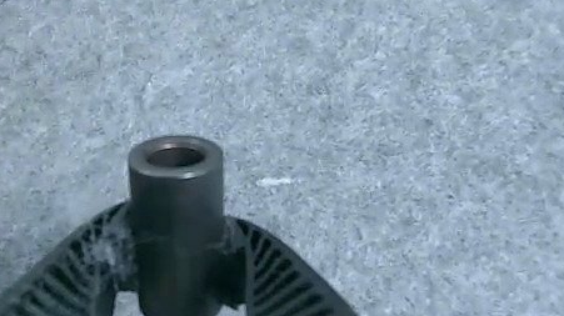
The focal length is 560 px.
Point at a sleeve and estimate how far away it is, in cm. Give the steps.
Location: (174, 216)
Opposite edges: (132, 237), (225, 225)
Span in the image = √((225 - 132)² + (237 - 225)²) = 94 px
Real span ≈ 1.9 cm
Distance from the camera = focal length × real span / span in the image = 560 × 1.9 / 94 = 11.3 cm
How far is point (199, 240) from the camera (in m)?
0.110
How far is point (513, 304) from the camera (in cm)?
19.1
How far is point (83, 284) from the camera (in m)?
0.101
